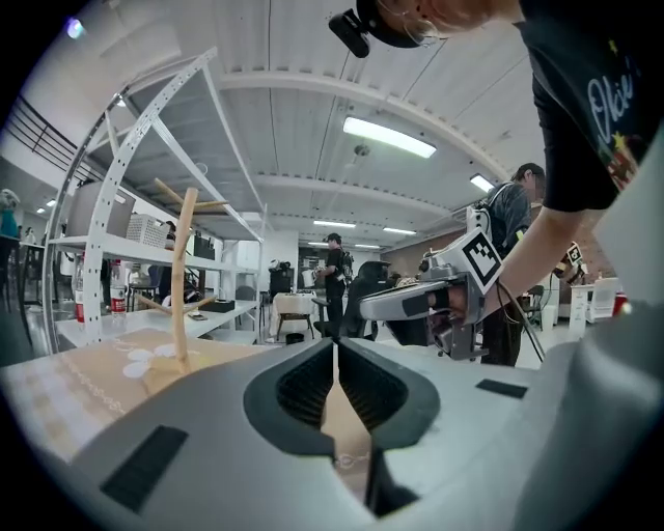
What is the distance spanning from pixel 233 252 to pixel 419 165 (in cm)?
328.1

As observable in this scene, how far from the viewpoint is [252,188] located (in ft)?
4.68

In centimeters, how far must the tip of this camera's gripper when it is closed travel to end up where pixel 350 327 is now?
129.9

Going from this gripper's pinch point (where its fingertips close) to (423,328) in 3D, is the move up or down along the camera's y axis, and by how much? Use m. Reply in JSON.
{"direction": "down", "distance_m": 0.038}

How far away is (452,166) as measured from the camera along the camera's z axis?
2.08 metres

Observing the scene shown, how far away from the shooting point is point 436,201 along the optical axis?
11.043 feet

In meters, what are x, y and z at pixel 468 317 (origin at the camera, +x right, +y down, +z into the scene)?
(0.142, 0.060, 0.132)

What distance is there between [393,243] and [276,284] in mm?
3842

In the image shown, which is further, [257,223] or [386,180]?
[257,223]

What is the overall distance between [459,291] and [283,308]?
223.1 cm

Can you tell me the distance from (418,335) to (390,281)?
120.5 cm

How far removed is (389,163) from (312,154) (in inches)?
50.56

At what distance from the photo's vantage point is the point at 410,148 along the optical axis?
1561 millimetres

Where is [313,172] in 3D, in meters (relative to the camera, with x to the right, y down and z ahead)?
(-0.388, -1.673, 2.693)

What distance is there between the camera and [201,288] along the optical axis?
145.90 inches

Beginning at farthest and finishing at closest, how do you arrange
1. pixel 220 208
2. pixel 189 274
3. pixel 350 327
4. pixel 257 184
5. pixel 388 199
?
pixel 189 274, pixel 388 199, pixel 257 184, pixel 350 327, pixel 220 208

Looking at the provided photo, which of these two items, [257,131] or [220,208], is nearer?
[220,208]

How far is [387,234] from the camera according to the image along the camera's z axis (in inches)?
192.86

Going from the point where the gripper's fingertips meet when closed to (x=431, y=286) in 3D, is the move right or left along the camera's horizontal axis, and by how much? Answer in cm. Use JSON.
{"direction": "right", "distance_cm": 9.7}

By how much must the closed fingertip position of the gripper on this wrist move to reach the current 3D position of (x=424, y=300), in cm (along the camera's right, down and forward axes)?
(8.9, -1.2, 4.3)

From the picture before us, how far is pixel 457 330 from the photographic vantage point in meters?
0.15

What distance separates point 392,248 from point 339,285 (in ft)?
12.42

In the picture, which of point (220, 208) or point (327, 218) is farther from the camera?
point (327, 218)

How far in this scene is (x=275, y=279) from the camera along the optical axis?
3675 mm

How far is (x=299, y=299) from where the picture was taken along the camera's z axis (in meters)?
2.18

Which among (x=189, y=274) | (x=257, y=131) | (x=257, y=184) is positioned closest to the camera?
(x=257, y=131)

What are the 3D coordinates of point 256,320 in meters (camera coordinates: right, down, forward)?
(-1.056, 0.806, 1.930)
